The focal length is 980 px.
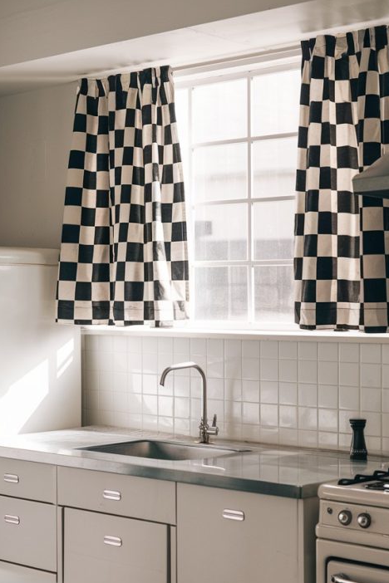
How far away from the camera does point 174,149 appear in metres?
4.15

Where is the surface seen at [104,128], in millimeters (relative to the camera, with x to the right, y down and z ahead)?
(-404, -730, 4404)

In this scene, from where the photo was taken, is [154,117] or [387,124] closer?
[387,124]

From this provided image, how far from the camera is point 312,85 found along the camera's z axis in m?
3.65

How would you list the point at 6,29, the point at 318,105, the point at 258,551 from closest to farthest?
the point at 258,551, the point at 318,105, the point at 6,29

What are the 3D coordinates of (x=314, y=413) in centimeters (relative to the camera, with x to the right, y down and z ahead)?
(46, 47, 375)

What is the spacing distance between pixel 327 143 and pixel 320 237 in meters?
0.35

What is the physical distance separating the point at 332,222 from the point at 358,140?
308mm

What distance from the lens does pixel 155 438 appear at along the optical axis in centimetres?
409

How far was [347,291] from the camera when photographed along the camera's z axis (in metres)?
3.56

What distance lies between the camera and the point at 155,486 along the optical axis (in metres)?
3.35

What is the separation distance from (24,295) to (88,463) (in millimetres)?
1053

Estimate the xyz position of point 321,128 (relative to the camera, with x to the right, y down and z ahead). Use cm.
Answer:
(47, -60, 363)

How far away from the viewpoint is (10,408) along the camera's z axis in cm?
424

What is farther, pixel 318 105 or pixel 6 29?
pixel 6 29

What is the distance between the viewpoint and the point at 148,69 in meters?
4.25

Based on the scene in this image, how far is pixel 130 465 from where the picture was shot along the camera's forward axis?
11.2 feet

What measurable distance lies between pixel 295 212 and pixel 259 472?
1041mm

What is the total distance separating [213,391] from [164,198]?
848mm

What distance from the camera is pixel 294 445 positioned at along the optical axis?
3.82 meters

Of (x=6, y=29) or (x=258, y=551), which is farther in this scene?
(x=6, y=29)

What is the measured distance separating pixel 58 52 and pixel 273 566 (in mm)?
2281

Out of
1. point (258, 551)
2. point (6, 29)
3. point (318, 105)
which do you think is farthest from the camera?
point (6, 29)
